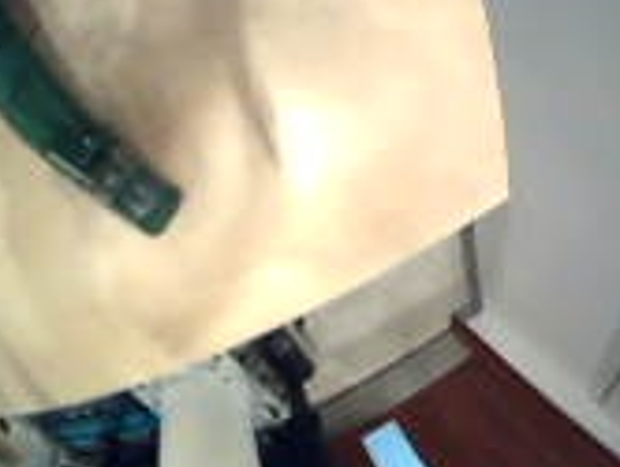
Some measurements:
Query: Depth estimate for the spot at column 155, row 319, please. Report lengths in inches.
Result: 8.0in
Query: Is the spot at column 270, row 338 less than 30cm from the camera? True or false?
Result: false
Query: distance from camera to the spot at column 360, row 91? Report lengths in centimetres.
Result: 16.3cm
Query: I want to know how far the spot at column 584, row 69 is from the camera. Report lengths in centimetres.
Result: 32.0cm
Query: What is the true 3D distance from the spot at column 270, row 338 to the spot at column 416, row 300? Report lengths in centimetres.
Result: 71.3cm
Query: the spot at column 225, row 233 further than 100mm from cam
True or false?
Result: true
